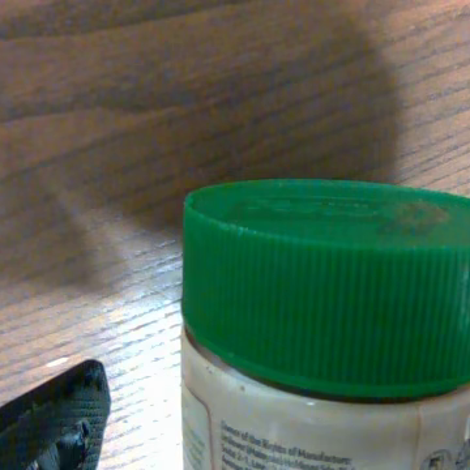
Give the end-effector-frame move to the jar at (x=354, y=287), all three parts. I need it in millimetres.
Right by 9 millimetres, then up by 41 millimetres, then back by 23 millimetres.

